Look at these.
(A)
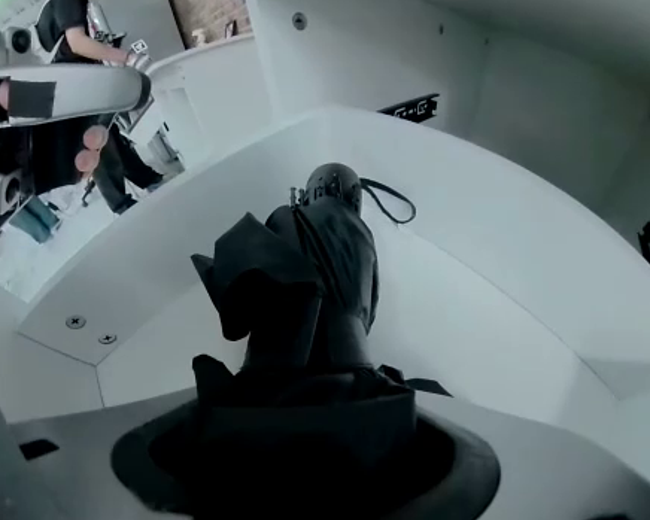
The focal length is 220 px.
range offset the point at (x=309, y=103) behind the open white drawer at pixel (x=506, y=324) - 1.9 inches
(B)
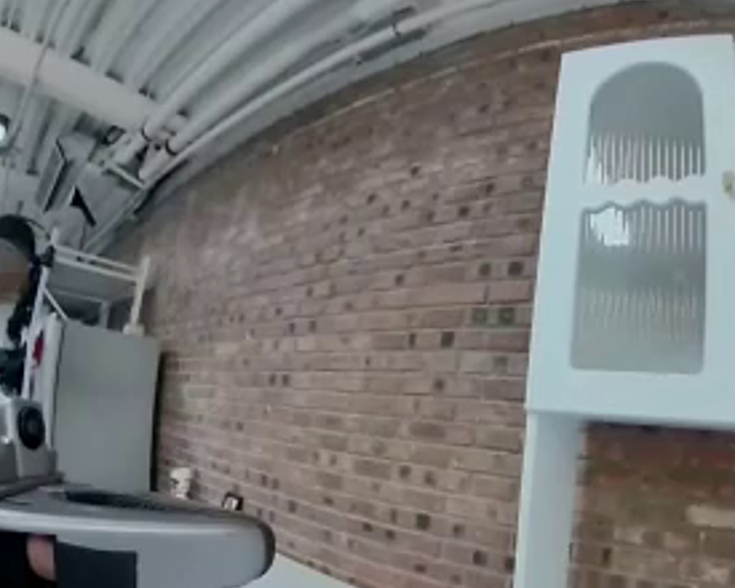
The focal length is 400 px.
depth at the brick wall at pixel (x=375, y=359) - 46.9 inches
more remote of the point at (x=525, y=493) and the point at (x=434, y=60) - The point at (x=434, y=60)
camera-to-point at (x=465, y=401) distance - 37.1 inches
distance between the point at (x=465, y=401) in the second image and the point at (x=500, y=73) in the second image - 40.0 inches
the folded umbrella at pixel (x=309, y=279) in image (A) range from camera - 4.3 inches
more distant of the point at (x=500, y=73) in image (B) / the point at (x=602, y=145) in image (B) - The point at (x=500, y=73) in image (B)
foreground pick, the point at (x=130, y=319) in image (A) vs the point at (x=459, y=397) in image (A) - The point at (x=459, y=397) in image (A)
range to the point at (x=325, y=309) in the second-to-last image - 4.4 inches
